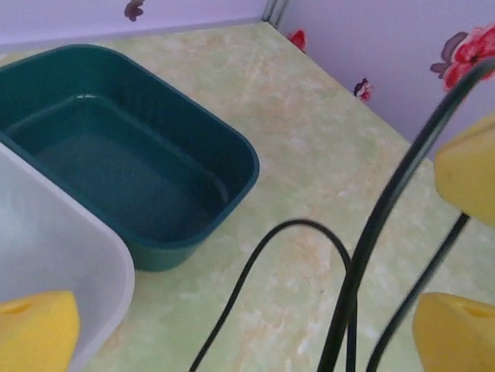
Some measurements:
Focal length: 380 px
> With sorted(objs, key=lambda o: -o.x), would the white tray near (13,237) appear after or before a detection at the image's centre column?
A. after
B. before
A. after
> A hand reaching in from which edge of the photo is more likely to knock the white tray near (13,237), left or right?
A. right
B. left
B. left
